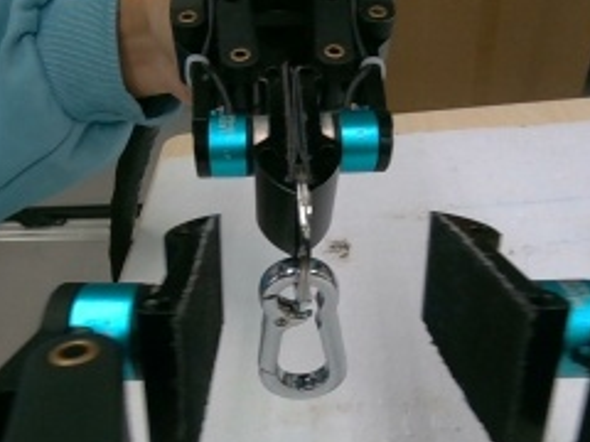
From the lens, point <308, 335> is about 34.9 centimeters away.
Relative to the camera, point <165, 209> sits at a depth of 48.2 centimeters.
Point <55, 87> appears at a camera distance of 27.1 centimeters.
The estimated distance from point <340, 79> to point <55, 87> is 18.7 centimeters.
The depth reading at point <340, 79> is 14.5 centimeters.
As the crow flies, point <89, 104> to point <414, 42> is 177.4 centimeters.
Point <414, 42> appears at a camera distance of 187.7 centimeters.
